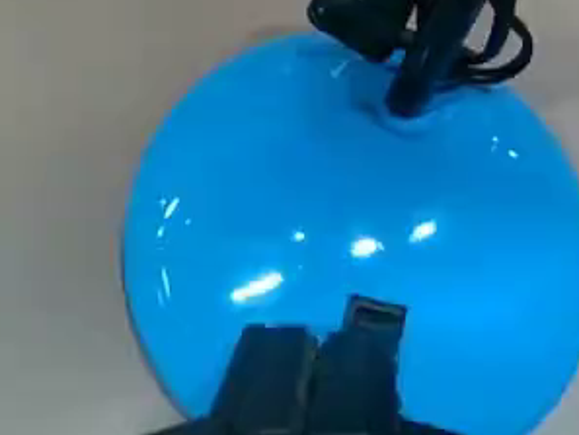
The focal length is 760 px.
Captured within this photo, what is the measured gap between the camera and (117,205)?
226 millimetres

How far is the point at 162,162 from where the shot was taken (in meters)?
0.221

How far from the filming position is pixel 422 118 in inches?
8.84

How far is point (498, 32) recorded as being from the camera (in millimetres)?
189

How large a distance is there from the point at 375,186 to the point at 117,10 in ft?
0.337

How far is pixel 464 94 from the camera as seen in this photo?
22.9 cm

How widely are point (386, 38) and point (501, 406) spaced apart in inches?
4.08

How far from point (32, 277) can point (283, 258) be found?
6.9 centimetres

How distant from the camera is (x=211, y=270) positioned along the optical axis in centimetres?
21.4

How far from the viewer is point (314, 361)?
0.439ft

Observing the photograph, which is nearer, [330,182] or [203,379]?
[203,379]

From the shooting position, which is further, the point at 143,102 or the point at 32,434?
the point at 143,102

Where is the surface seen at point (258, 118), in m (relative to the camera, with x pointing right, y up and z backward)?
(-0.009, 0.030, -0.225)

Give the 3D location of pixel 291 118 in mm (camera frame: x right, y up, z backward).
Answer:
(1, 30, -225)

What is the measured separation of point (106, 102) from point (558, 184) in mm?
143

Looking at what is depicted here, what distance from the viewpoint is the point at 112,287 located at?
218mm

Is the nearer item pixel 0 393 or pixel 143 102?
pixel 0 393

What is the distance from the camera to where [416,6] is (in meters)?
0.181

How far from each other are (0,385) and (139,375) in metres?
0.034

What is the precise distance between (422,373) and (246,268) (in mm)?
56

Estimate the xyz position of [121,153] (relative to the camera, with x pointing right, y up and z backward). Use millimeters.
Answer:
(-50, 20, -231)
